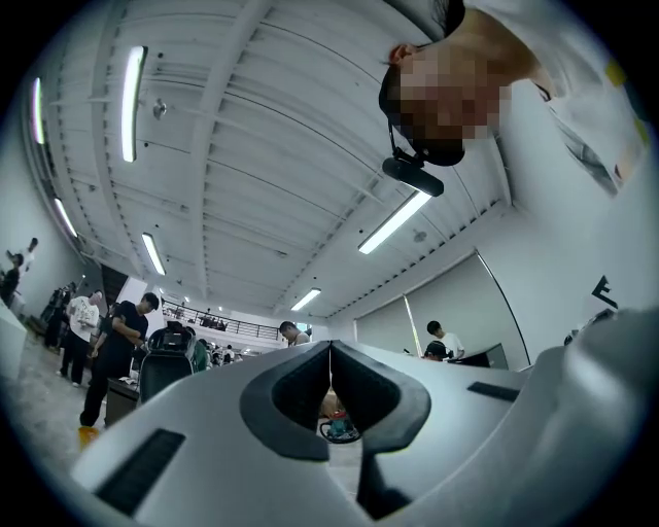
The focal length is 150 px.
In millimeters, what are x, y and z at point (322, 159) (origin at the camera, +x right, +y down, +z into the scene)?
(-55, -1101, 1429)

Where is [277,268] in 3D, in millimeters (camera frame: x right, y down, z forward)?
(-943, 58, 2820)

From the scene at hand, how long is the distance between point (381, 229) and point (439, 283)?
2.001m

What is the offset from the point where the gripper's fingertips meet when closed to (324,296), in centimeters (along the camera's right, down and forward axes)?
(-9.0, 76.3, 379.9)

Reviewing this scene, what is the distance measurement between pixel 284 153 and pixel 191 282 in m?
3.660

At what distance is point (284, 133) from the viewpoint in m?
1.193

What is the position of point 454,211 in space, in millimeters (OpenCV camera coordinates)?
(1986, -843, 1978)

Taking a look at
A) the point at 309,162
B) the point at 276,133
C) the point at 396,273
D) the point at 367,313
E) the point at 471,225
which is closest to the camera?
the point at 276,133

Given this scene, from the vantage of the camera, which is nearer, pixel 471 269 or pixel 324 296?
pixel 471 269

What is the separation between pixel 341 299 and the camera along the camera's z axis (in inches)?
160.10

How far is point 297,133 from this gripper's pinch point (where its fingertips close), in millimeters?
1738

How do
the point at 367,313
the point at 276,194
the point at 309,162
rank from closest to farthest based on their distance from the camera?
the point at 309,162 < the point at 276,194 < the point at 367,313

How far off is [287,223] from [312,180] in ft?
2.297

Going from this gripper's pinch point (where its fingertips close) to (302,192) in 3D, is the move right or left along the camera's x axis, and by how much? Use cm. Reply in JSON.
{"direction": "left", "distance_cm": 31.3}

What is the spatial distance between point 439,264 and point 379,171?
2125 millimetres

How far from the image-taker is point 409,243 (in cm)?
251.3

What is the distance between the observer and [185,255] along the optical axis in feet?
7.737

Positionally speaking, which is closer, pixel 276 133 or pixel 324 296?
pixel 276 133

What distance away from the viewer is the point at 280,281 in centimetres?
318.9

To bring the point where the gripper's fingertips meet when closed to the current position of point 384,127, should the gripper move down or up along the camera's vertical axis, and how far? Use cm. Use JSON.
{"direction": "up", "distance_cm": 141.3}

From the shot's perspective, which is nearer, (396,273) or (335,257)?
(335,257)

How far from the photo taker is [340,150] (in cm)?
137.0

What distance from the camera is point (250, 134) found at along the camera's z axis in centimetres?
115.3

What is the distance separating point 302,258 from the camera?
104.58 inches

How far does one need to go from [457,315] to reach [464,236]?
1.443m

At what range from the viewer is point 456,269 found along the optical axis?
2.459m

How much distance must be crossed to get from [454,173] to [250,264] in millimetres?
3471
